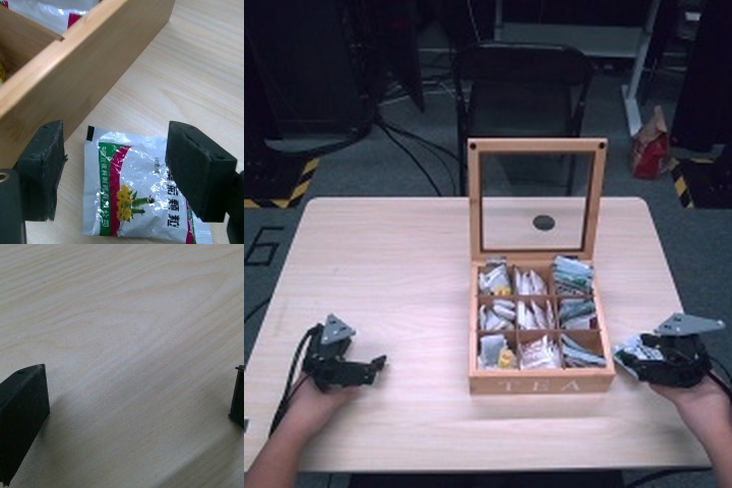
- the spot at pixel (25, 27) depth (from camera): 0.119 meters.
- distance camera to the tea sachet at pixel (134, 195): 0.140 meters.
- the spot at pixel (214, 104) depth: 0.193 meters.
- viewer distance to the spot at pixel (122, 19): 0.141 meters.
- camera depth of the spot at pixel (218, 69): 0.213 meters.
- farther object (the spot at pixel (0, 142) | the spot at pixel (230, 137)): The spot at pixel (230, 137).
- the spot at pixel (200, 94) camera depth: 0.197 meters.
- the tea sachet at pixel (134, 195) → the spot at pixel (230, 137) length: 0.091 meters.
